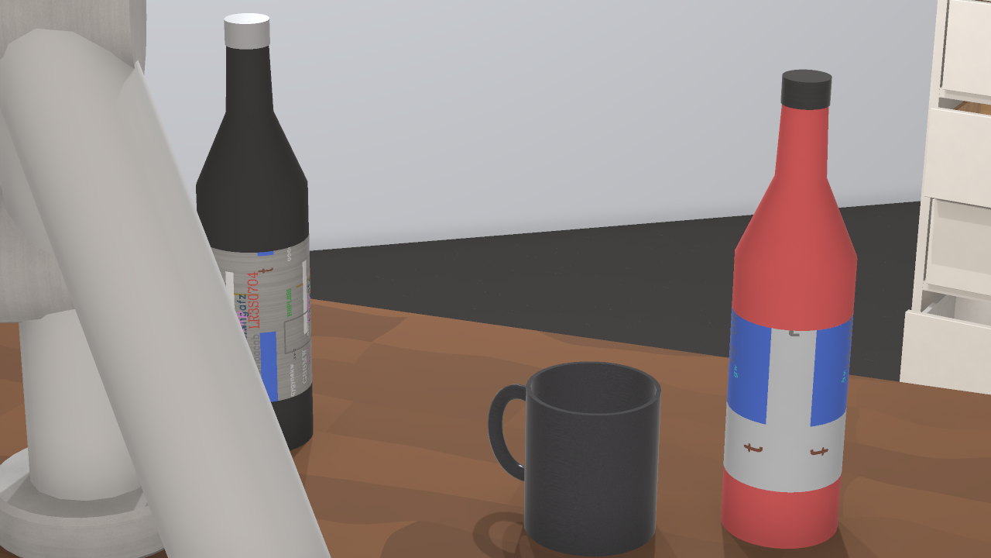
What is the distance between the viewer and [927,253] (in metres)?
3.349

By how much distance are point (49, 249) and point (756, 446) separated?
0.454m

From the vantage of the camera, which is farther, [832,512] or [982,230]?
[982,230]

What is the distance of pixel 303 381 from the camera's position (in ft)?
4.890

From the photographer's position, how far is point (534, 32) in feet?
14.471

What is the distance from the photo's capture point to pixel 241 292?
4.745 ft

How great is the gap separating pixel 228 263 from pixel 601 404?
26.8 cm

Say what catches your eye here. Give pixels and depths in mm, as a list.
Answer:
- bottle (262,226): 1431 mm

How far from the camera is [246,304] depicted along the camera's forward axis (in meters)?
1.449

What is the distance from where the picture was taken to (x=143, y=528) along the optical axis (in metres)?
1.337

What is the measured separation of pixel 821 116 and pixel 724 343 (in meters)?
2.721

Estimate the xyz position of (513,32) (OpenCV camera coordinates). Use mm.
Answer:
(37, -505, 4399)

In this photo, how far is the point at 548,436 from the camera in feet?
4.392

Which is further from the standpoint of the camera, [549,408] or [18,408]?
[18,408]

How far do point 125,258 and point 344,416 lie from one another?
475mm

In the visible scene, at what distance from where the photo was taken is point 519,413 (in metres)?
1.560

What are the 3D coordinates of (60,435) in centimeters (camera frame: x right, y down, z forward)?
(-27.0, 9.7, 133.1)

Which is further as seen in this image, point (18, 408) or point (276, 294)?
point (18, 408)
